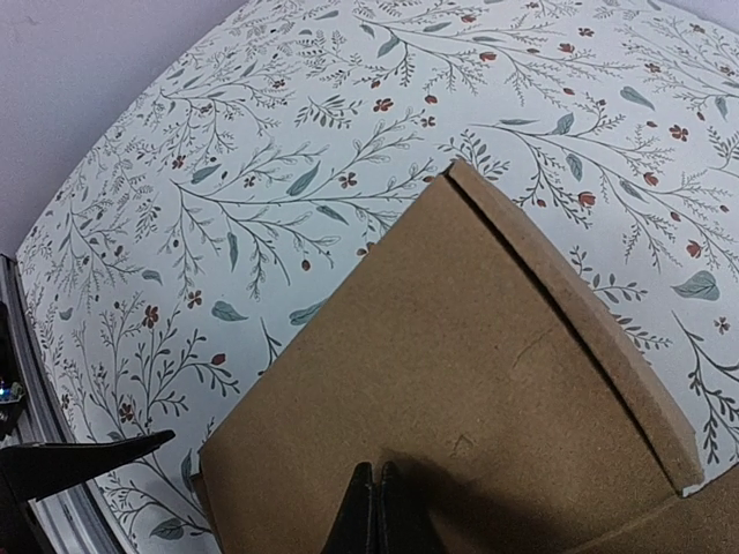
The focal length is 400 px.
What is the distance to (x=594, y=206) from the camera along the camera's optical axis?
0.705 feet

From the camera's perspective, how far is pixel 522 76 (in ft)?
0.905

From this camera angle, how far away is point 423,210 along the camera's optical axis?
9.9cm

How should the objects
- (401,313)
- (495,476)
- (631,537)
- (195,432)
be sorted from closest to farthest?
1. (631,537)
2. (495,476)
3. (401,313)
4. (195,432)

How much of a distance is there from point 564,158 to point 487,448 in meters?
0.220

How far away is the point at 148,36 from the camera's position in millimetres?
461

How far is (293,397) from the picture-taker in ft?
0.406

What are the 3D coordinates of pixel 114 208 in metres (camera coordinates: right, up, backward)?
(-0.272, 0.070, -0.353)

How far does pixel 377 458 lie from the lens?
98 millimetres

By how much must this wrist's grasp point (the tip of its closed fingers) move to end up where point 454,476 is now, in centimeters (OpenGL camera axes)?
(1.8, 0.5, 1.0)

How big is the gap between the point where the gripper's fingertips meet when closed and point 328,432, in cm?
2.3

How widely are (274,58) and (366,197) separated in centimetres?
24.8

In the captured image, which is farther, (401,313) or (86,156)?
(86,156)

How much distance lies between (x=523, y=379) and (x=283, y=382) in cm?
8.2

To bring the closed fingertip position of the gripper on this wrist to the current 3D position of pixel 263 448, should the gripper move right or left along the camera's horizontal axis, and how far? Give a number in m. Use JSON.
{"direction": "left", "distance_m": 0.041}

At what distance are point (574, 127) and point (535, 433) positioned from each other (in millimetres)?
246

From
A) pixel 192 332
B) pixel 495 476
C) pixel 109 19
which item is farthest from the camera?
pixel 109 19

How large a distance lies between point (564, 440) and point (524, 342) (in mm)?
22

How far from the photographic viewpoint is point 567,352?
0.231 ft

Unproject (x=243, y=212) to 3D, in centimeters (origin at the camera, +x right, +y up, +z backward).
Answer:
(-9.8, 4.7, -29.0)

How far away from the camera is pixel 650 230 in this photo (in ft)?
0.647

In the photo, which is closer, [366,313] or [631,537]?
[631,537]

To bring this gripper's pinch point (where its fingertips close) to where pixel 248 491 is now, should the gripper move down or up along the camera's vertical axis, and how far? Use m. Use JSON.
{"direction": "down", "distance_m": 0.035}

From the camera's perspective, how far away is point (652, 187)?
0.208 m

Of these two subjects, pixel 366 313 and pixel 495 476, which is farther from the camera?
pixel 366 313

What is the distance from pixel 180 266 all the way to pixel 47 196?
40.1 centimetres

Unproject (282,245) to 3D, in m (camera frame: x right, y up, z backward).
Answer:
(-0.061, 0.020, -0.265)
